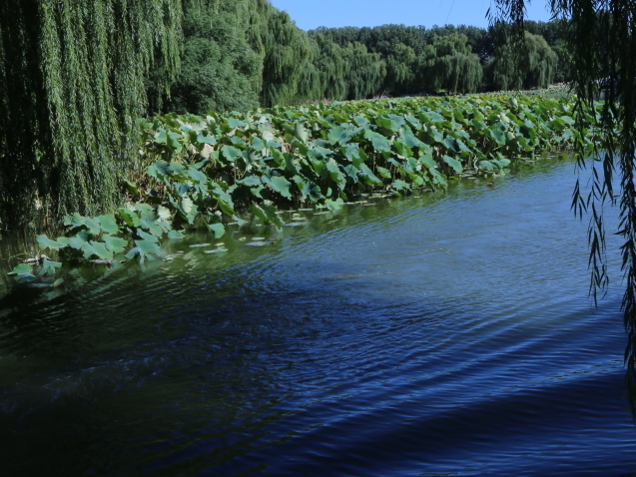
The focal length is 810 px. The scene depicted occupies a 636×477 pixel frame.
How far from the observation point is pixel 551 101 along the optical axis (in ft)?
64.1

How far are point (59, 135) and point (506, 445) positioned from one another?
5354 mm

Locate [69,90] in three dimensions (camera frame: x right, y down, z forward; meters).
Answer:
(-2.20, -1.32, 7.32)

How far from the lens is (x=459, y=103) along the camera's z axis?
57.0ft

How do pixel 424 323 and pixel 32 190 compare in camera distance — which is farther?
pixel 32 190

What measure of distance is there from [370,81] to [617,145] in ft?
188

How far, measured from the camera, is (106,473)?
3.34 meters

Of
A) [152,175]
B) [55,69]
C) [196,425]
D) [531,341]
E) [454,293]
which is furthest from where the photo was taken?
[152,175]

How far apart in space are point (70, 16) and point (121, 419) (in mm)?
4501

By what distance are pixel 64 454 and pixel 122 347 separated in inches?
54.4

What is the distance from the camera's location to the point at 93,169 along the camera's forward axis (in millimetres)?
7702

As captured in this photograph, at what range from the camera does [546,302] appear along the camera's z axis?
17.0 ft

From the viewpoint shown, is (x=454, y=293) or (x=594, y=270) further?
(x=454, y=293)

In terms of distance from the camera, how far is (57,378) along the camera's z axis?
445 centimetres

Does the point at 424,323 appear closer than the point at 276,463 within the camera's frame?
No

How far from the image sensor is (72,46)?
722 centimetres

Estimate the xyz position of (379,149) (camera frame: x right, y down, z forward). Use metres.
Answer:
(0.88, -1.27, 11.42)

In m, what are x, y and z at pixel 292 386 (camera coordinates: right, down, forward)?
(-0.13, 0.75, 4.12)

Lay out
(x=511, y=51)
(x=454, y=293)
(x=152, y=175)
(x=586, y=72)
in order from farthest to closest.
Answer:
1. (x=152, y=175)
2. (x=454, y=293)
3. (x=511, y=51)
4. (x=586, y=72)

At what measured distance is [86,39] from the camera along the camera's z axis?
741cm

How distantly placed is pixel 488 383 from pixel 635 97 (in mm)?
2081

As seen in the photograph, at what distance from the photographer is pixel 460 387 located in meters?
3.91

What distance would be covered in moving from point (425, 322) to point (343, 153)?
628 centimetres
